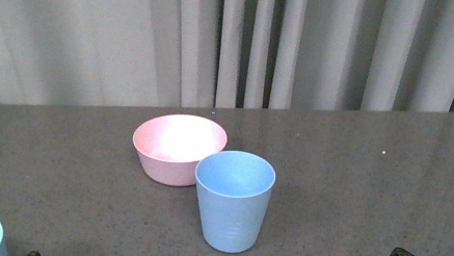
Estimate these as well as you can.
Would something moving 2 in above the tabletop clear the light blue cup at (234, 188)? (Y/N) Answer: N
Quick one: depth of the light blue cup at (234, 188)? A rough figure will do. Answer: About 17 in
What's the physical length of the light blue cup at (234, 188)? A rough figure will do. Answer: About 4 in
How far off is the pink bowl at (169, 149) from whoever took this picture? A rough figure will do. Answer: About 23 in
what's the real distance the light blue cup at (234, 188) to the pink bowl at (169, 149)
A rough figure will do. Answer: About 6 in
